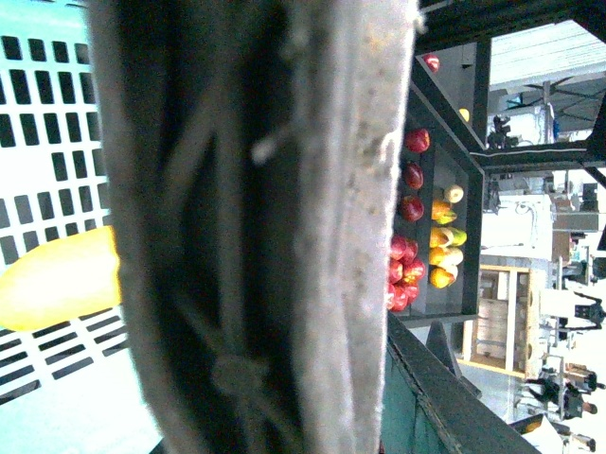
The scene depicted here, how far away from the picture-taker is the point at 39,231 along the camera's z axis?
0.26 m

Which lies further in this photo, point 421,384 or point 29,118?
point 29,118

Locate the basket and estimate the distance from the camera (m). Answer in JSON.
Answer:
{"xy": [46, 123], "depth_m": 0.259}

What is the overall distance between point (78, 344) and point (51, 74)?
0.607 feet

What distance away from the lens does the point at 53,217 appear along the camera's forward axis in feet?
0.88

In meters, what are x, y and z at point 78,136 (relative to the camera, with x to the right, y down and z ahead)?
(-0.165, -0.070, 0.275)

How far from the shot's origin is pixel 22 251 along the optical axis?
251mm

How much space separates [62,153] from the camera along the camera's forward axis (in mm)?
269

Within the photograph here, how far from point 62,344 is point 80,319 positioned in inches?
0.80

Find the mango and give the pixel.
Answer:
[57,280]

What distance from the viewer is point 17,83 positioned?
0.790 ft

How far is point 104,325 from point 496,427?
0.28 m

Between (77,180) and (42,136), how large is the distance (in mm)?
36

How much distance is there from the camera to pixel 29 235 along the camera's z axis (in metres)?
0.26

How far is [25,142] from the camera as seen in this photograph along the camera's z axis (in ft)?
0.82

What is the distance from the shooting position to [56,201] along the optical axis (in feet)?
0.88

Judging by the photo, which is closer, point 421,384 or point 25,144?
point 421,384

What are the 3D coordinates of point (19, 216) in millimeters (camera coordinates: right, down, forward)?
(-191, -11, 253)
